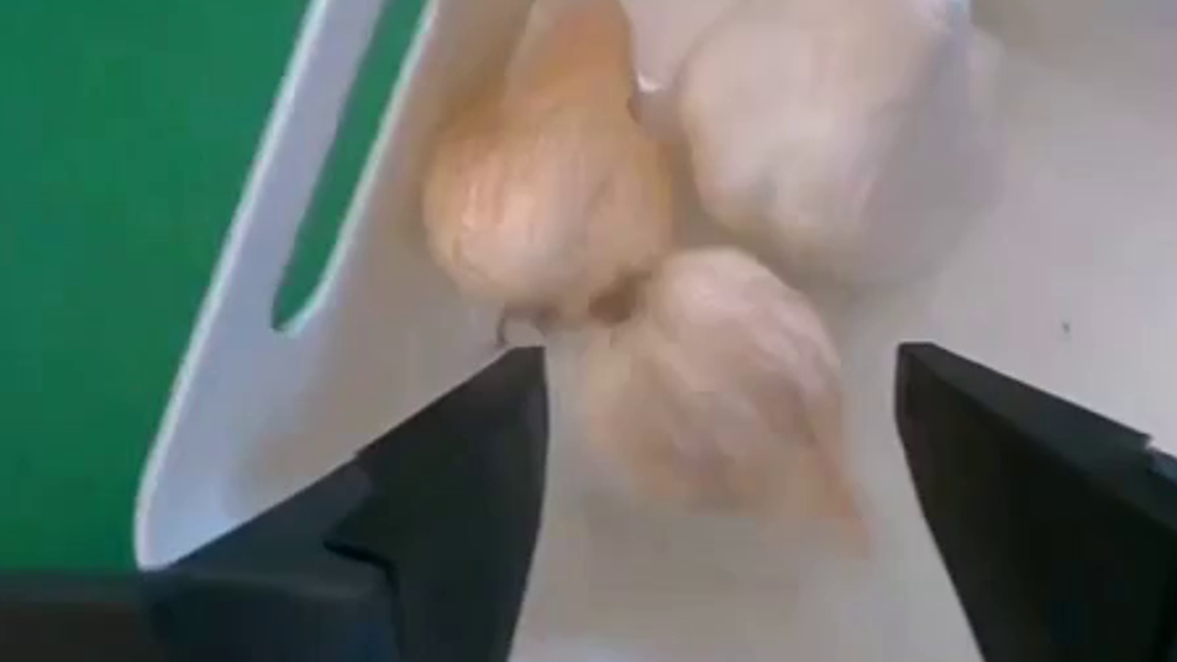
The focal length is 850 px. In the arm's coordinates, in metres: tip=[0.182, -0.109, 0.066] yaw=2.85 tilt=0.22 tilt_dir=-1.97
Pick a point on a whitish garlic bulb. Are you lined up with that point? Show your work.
Whitish garlic bulb: at (710, 376)
Where the gripper would land: (699, 345)
Offset right in the image ≈ 0.002 m
Offset up in the image ≈ -0.005 m
Image right, in the arm's axes = (cos(yaw), sin(yaw)) = (cos(2.85), sin(2.85)) = (-0.958, 0.287)
Image up, in the arm's axes = (-sin(yaw), cos(yaw)) = (-0.287, -0.958)
Move = offset right × image right + offset up × image up = 0.002 × (-0.958, 0.287) + (-0.005) × (-0.287, -0.958) = (0.000, 0.005) m
Target = tip + move = (0.182, -0.109) + (0.000, 0.005) = (0.182, -0.104) m
Length of the move = √(0.000² + 0.005²) = 0.005 m
Lined up (within 0.02 m)? 0.005 < 0.02, so yes
